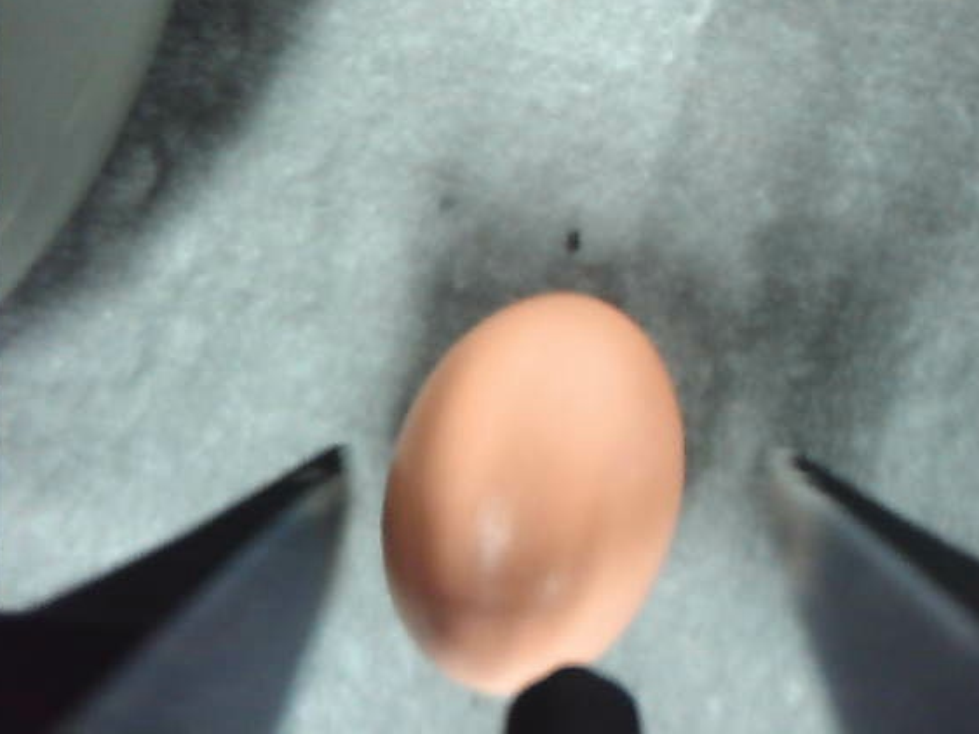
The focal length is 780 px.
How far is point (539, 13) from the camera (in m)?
0.139
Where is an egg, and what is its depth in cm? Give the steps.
Pixel: (533, 494)
Edge pixels: (481, 691), (585, 295)
Size in the image = √((585 − 481)² + (691 − 295)²) = 409 px
True size ≈ 5.9 cm
Distance from the camera = focal length × true size ÷ size in the image = 780 × 5.9 ÷ 409 = 11.3 cm
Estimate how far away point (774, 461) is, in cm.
13.1
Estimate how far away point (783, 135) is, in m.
0.135
